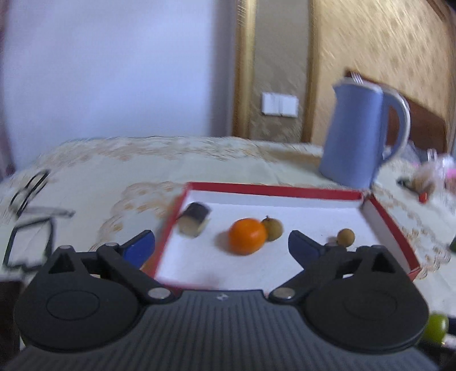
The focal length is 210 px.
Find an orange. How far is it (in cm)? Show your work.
Pixel: (247, 235)
Opposite edges: (229, 239), (267, 233)
Apparent span = √((267 − 229)² + (239 − 233)²) = 38 px
Actual span ≈ 4.5 cm
Depth = focal length × actual span / apparent span = 210 × 4.5 / 38 = 24.9 cm
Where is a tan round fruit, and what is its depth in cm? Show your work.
Pixel: (274, 228)
Opposite edges: (270, 217), (276, 239)
Apparent span = √((276 − 270)² + (239 − 217)²) = 23 px
Actual span ≈ 2.8 cm
Depth = focal length × actual span / apparent span = 210 × 2.8 / 23 = 25.6 cm
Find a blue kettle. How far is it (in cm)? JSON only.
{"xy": [352, 159], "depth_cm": 38.9}
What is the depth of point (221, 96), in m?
0.903
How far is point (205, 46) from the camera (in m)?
0.786
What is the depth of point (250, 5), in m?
0.640
